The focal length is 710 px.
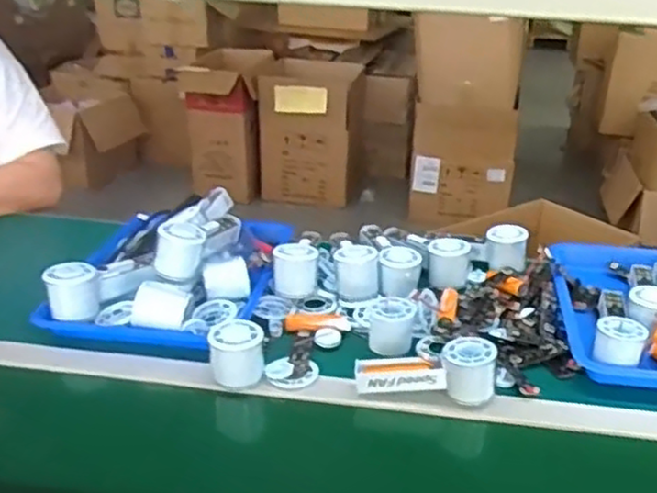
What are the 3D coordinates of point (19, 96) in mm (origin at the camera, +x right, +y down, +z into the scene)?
(-502, -242, 1239)

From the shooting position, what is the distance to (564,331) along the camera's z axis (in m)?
0.83

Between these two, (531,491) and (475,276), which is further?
(475,276)

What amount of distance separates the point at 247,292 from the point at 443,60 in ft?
6.18

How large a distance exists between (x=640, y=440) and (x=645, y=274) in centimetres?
29.0

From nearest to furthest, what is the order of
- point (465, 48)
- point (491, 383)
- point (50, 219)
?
point (491, 383), point (50, 219), point (465, 48)

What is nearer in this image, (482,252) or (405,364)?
(405,364)

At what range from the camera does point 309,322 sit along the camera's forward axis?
0.88 meters

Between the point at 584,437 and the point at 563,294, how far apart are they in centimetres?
21.7

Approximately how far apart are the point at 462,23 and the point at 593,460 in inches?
75.76

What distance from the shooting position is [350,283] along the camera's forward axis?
0.92 metres

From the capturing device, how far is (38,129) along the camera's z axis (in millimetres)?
1265

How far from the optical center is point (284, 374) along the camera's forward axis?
787 mm

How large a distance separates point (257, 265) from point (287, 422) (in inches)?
9.03

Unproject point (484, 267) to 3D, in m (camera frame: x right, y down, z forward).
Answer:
(0.226, 0.031, 1.024)

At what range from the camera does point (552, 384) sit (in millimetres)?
780

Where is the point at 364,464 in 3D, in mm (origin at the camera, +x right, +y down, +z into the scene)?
(41, 250, 804)

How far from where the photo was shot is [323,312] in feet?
3.04

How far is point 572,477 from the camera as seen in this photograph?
0.76 meters

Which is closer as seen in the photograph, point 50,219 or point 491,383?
point 491,383

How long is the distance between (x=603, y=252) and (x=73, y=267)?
0.71 m

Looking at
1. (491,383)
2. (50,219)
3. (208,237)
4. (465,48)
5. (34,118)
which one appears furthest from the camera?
(465,48)

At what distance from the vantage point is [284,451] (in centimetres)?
80.6
